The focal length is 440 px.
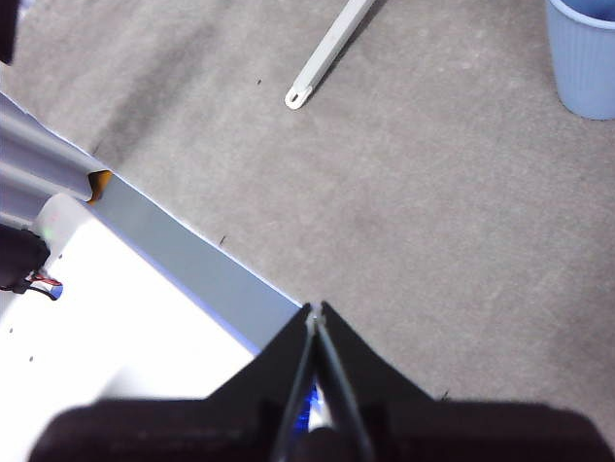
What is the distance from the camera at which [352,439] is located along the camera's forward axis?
2.69 inches

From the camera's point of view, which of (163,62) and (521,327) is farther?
(163,62)

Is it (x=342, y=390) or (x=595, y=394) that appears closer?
(x=342, y=390)

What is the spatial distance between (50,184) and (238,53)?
1.332 metres

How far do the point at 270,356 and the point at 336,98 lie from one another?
1.052 ft

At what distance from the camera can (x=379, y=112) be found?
0.355 m

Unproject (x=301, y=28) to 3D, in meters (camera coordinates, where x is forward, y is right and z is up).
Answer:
(0.418, -0.005, 0.193)

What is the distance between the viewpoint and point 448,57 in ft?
1.119

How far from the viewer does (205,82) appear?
0.455 m

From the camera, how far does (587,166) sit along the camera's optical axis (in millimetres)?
276

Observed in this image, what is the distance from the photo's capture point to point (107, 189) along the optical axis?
5.454ft

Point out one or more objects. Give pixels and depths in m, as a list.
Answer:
- cup (583, 57): 0.227 m
- brush handle (328, 51): 0.381 m

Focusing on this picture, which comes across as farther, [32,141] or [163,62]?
[32,141]

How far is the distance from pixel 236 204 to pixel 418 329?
192 millimetres

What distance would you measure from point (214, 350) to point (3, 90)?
553mm

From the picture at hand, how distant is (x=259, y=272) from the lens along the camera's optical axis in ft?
1.190

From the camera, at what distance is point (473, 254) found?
0.958 ft

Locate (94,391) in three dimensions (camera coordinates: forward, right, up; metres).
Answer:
(0.408, -0.194, -0.147)
